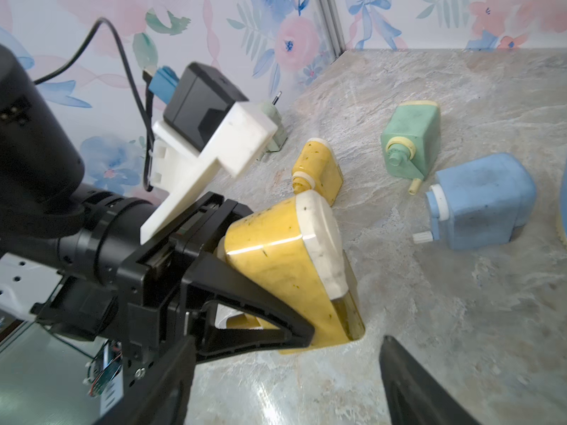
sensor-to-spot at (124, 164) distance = 58.3 cm
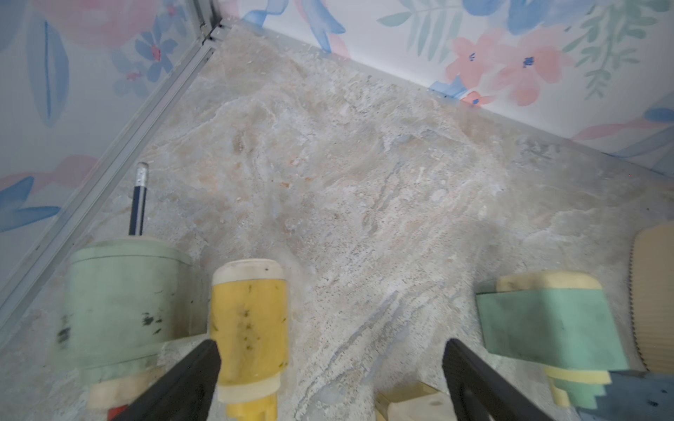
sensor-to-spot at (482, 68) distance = 32.2 cm
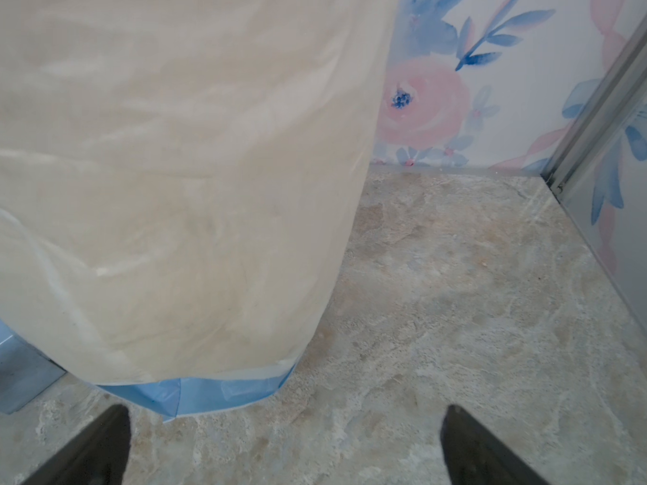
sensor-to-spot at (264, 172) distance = 9.7 cm
